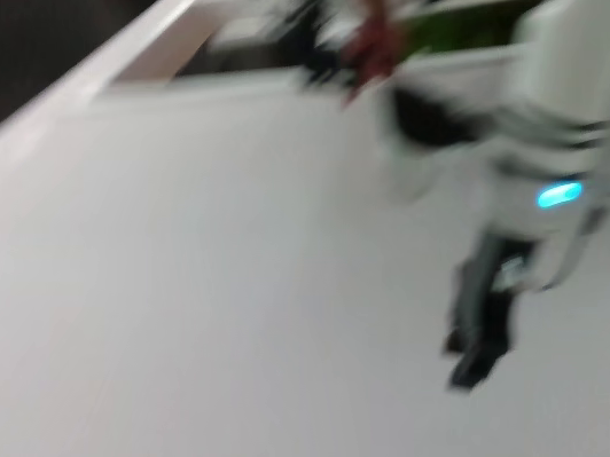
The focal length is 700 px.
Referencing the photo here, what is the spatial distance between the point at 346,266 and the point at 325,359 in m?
0.106

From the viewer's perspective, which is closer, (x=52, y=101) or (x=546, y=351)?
(x=546, y=351)

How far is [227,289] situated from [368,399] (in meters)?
0.184

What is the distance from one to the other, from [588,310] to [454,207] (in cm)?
16.6

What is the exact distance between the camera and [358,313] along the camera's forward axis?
576 millimetres

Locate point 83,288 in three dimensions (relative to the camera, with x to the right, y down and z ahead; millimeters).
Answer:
(-215, 58, 678)

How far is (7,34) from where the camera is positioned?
1.856m

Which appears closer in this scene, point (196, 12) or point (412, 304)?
point (412, 304)

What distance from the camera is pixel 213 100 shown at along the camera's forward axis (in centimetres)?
94.4

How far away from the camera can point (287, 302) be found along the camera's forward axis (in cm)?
60.3

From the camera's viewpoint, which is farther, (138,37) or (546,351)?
(138,37)

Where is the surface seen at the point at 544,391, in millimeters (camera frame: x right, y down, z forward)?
(163, 111, 485)

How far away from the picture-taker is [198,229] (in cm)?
71.5

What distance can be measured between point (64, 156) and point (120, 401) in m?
0.450

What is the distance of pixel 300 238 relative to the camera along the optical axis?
0.669m

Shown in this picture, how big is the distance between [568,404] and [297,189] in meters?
0.356

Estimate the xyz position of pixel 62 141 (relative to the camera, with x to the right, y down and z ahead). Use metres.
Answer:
(-0.326, -0.118, 0.939)

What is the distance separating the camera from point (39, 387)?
58.2 centimetres

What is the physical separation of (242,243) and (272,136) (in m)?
0.199

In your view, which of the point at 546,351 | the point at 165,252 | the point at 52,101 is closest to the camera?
the point at 546,351

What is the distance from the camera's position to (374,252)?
0.632 meters

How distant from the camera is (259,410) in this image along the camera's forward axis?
519mm

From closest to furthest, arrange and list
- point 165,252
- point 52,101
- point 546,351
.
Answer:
point 546,351 → point 165,252 → point 52,101
